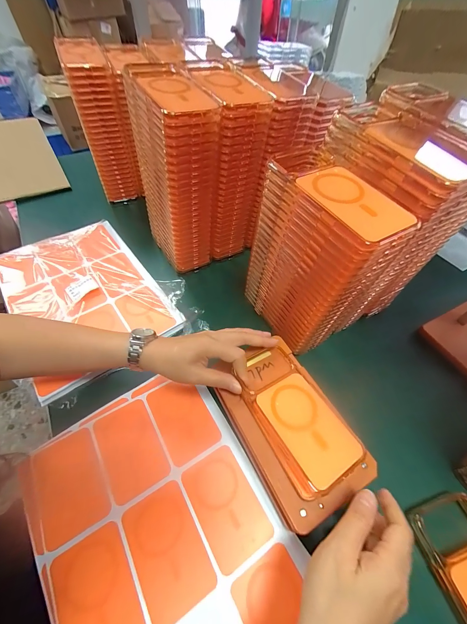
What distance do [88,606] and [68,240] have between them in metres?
0.569

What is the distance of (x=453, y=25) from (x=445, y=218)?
1394 millimetres

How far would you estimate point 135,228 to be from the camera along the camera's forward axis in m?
0.710

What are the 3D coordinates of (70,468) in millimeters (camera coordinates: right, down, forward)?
(-204, 195, 331)

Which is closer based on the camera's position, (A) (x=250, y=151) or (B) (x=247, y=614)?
(B) (x=247, y=614)

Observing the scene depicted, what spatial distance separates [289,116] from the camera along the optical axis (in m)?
0.389

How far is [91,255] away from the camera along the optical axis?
0.543m

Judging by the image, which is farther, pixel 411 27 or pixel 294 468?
pixel 411 27

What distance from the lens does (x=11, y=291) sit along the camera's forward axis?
488mm

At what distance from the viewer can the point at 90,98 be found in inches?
19.83

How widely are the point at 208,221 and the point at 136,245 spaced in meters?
0.348

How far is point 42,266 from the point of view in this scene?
0.524 meters

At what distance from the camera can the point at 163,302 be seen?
0.469 meters

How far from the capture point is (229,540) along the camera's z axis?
0.298 m

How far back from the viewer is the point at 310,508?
0.863 feet

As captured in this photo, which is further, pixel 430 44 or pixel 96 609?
pixel 430 44

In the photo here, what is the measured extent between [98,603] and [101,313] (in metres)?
0.362

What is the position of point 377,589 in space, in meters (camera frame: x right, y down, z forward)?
(0.105, 0.202, 0.191)

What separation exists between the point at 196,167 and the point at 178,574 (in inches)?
19.26

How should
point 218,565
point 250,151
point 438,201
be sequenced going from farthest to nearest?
point 250,151 > point 218,565 > point 438,201

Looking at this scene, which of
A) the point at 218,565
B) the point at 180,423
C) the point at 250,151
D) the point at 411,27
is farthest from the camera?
the point at 411,27

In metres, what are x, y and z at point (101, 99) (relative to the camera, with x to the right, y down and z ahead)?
(-0.253, -0.408, 0.508)

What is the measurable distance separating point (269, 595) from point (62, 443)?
29.5 centimetres
